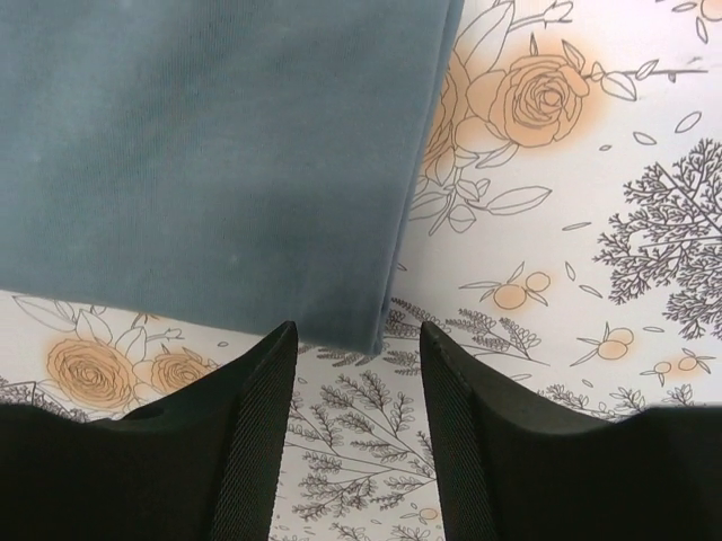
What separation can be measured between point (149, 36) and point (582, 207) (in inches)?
5.45

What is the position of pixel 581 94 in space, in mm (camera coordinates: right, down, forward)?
(64, -53, 128)

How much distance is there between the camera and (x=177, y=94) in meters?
0.13

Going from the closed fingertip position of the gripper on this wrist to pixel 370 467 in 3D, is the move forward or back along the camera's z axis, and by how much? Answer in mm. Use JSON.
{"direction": "forward", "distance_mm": 59}

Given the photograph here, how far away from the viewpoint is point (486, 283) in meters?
0.16

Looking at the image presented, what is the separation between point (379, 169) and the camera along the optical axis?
137mm

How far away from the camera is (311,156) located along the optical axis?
0.14 metres

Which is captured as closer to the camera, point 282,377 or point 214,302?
point 282,377

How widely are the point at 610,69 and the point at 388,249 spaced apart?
8.4cm

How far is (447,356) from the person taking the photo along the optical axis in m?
0.11

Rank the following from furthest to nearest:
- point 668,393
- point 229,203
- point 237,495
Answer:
1. point 668,393
2. point 229,203
3. point 237,495

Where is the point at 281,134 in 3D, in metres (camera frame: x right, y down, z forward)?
(-0.024, -0.042, 0.133)

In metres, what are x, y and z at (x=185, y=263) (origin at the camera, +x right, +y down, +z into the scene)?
(-0.060, -0.004, 0.152)

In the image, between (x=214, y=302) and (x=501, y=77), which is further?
(x=214, y=302)

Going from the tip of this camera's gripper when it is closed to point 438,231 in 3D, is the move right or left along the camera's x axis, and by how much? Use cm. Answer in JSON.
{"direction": "right", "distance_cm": 2.8}

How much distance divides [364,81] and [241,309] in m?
0.09

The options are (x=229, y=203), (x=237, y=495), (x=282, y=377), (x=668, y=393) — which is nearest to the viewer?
(x=237, y=495)

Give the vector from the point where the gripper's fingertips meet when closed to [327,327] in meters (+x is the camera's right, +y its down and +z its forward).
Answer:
(-0.011, 0.000, 0.016)

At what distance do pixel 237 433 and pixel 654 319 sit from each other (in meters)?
0.15

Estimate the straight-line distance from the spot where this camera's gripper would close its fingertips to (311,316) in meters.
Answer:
0.02

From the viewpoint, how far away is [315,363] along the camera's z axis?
0.595ft

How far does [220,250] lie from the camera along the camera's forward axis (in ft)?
0.49

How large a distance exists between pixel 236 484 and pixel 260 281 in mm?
86

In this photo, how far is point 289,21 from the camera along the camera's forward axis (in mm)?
119

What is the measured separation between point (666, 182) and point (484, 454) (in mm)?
117

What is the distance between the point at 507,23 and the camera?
0.398 ft

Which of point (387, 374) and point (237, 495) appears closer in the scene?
point (237, 495)
